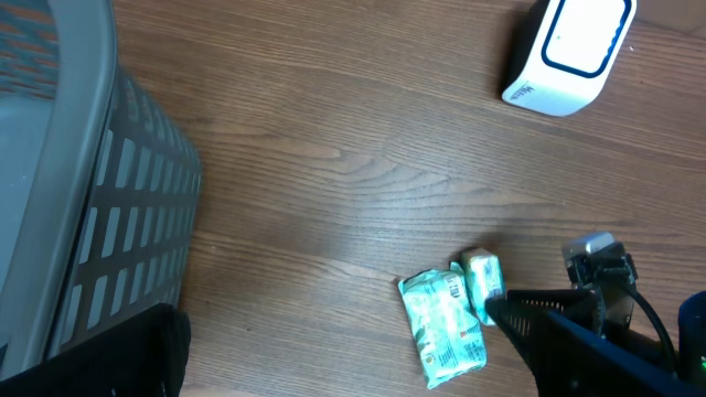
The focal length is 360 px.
check: width of the packet at column 445, row 325 < 0.04 m? True or false? false
The packet at column 445, row 325 from the grey slatted basket at column 108, row 171, distance? A rough figure will do. 0.34 m
What would a ruler say the packet at column 445, row 325 is, lengthwise? A rough figure will do. 0.11 m
